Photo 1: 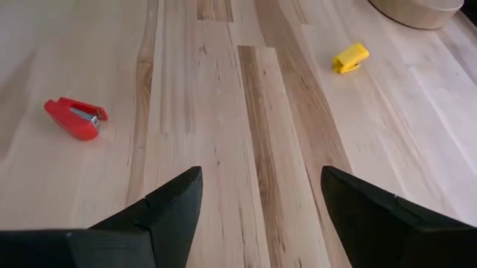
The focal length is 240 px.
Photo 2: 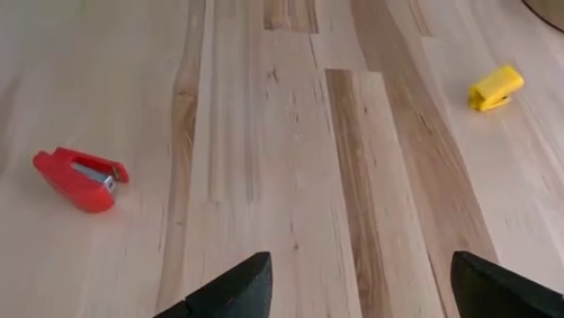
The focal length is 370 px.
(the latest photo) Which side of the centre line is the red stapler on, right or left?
left
